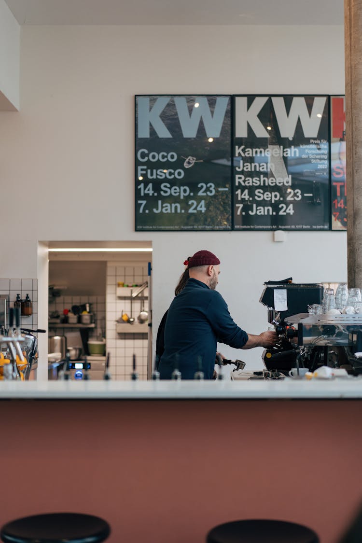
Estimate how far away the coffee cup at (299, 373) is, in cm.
316.8
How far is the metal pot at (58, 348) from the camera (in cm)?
847.7
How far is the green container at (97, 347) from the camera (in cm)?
851.6
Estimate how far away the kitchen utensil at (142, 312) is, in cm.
818.0
